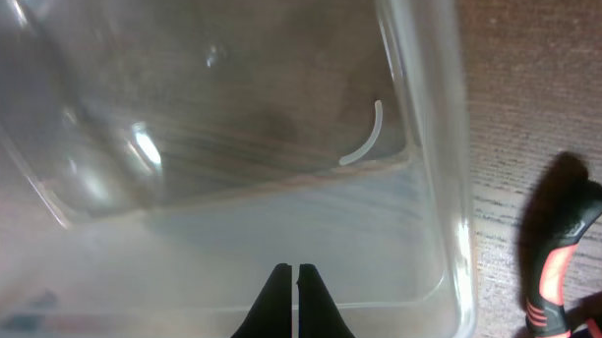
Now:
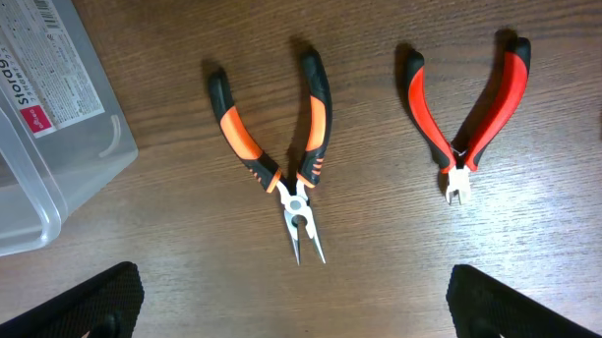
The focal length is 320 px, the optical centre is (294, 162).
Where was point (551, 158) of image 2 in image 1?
out of view
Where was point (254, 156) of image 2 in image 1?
[561, 302]
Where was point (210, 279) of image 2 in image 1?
out of view
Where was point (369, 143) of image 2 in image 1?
out of view
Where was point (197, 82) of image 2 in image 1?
[530, 172]
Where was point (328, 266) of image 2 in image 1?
out of view
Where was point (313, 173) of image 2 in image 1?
out of view
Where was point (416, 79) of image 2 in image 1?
out of view
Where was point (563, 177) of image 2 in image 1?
out of view
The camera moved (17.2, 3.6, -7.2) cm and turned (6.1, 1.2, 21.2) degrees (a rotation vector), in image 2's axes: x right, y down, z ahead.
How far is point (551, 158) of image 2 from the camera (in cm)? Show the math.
Match in image 1: out of view, so can't triangulate
Estimated depth: about 21.3 cm
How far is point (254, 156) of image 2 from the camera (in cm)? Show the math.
Match in image 1: (561, 302)
Lens distortion: small
Corrected for the turn = (561, 302) rotated by (-6.1, -1.2, -21.2) degrees = (598, 231)
Disparity in x = 598 - 254 = 344 px
Pixels from centre = 598 - 294 = 304 px
Depth = (focal length * move right - pixels from centre * move ahead) / disparity = (320 * 17.2 - 304 * (-7.2)) / 344 = (5504 - (-2188.8)) / 344 = 7692.8 / 344 = 22.4 cm
